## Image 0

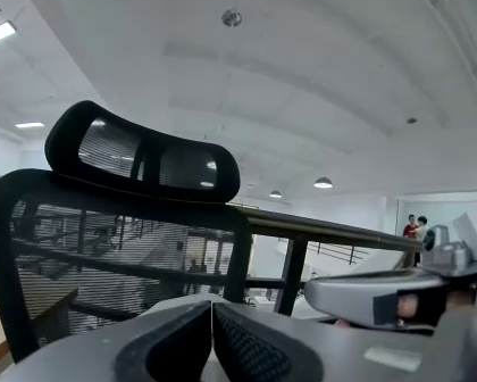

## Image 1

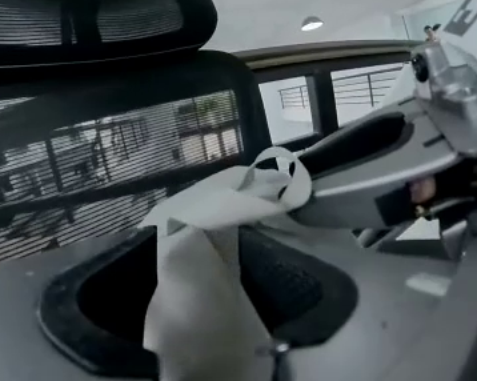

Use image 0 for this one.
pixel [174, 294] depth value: 0.29 metres
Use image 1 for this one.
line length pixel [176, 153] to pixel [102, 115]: 0.11 metres
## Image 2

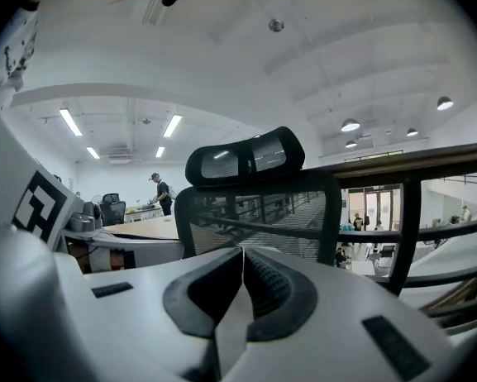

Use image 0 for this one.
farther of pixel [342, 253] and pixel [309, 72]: pixel [342, 253]
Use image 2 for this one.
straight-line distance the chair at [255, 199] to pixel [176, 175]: 6.38 metres
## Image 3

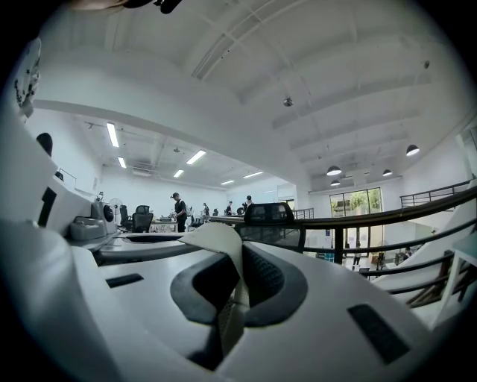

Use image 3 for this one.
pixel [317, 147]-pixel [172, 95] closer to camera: pixel [172, 95]
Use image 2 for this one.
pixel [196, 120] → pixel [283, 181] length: 4.54 metres
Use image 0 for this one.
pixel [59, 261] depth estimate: 0.15 metres
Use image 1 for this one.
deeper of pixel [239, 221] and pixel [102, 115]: pixel [102, 115]
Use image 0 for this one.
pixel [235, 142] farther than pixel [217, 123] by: 0.82 metres
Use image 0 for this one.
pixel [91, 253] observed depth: 0.19 metres
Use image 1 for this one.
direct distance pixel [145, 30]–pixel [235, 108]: 0.18 metres
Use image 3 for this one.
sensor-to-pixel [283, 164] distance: 3.75 metres
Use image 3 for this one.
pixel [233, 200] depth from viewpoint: 6.04 metres
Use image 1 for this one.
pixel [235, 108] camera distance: 0.31 metres
